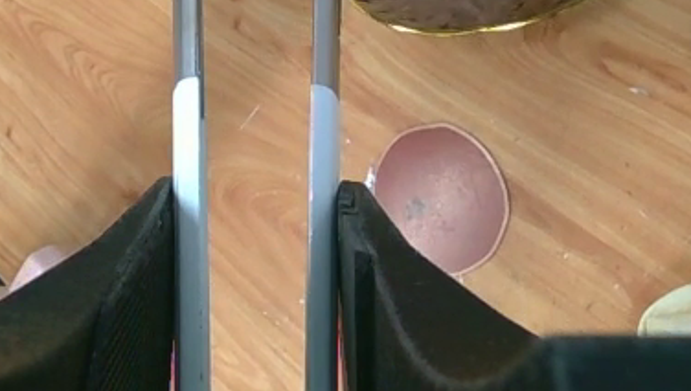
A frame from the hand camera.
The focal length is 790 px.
deeper object, the point at (370, 2) vs the point at (113, 274) ... The point at (370, 2)
deeper object, the point at (166, 221) vs the point at (118, 43) ... The point at (118, 43)
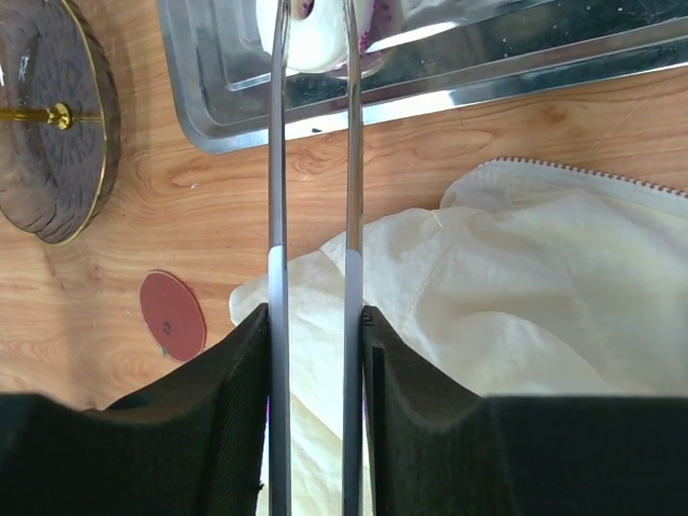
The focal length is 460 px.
deeper object, the point at (24, 297) vs the point at (622, 146) ... The point at (24, 297)
deeper object, the point at (106, 115) vs the point at (294, 143) ... The point at (106, 115)
